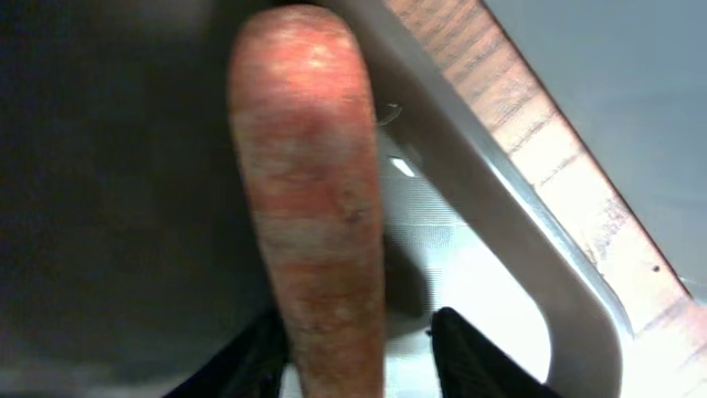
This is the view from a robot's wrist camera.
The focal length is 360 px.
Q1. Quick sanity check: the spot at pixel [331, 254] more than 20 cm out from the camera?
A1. No.

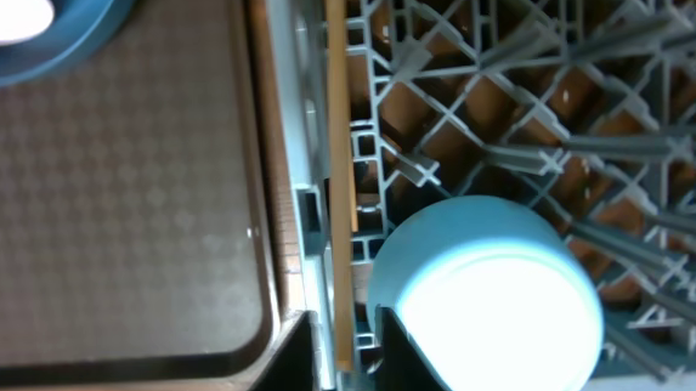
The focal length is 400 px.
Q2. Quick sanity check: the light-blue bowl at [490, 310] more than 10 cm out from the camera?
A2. Yes.

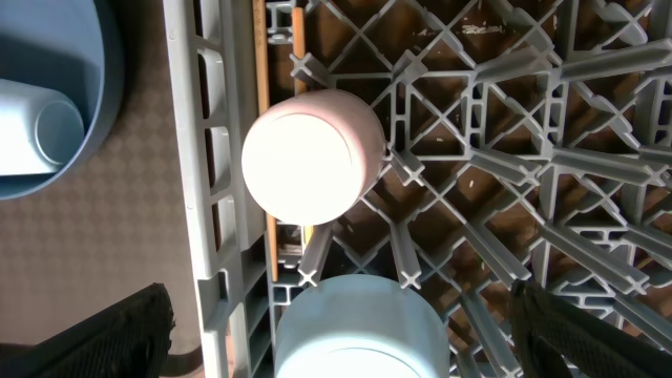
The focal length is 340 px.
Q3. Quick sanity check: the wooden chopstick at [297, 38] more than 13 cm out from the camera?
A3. Yes.

